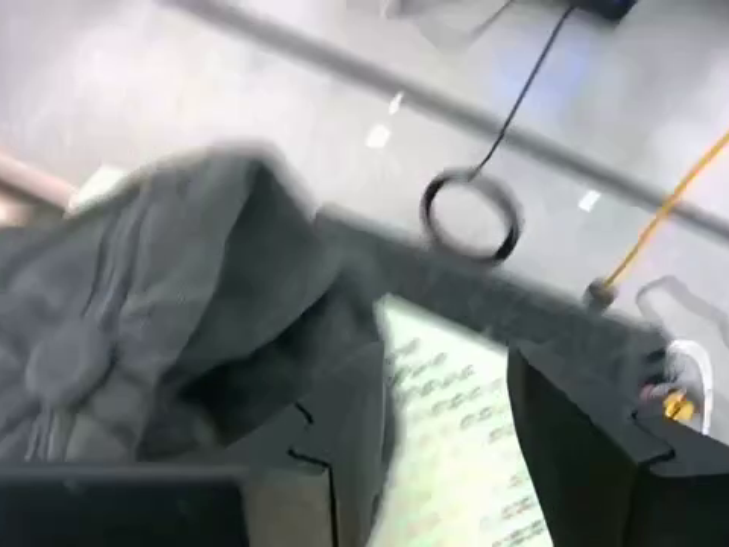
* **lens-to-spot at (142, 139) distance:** 1.62 metres
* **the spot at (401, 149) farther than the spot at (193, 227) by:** 1.54 metres
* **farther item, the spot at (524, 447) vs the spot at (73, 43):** the spot at (73, 43)
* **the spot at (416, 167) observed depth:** 1.63 metres
